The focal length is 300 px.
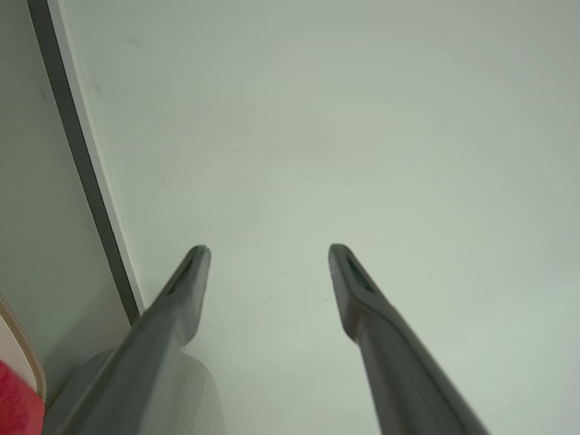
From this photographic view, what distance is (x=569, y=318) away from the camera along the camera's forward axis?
0.83m

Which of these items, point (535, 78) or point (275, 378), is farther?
point (275, 378)

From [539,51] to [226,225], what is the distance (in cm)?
69.2

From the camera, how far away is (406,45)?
547 millimetres

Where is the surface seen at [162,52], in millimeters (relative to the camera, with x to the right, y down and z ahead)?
(-239, -312, 541)

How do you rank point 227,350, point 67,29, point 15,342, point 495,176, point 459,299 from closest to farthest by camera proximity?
point 15,342 < point 67,29 < point 495,176 < point 459,299 < point 227,350

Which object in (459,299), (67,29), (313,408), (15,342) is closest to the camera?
(15,342)

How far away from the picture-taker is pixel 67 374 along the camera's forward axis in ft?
1.96

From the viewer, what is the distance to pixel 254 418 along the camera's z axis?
3.593 feet

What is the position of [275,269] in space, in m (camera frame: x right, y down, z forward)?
(-0.038, 0.137, 0.771)

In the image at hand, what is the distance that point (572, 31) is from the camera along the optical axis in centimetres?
52.8

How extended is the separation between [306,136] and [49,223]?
0.56 metres

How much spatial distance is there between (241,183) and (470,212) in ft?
1.70

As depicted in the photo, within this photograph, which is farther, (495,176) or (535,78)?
(495,176)

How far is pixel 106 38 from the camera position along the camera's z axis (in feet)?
1.73

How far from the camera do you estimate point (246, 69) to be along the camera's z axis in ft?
1.83

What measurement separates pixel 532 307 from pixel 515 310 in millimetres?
44

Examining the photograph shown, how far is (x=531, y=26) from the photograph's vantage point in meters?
0.53

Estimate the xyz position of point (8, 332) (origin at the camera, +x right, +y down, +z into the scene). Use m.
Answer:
(-0.372, 0.152, 0.337)

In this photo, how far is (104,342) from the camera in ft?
2.42

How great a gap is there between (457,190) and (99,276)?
89.4 centimetres

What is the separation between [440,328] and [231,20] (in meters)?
0.92

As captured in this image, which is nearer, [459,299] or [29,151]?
[29,151]
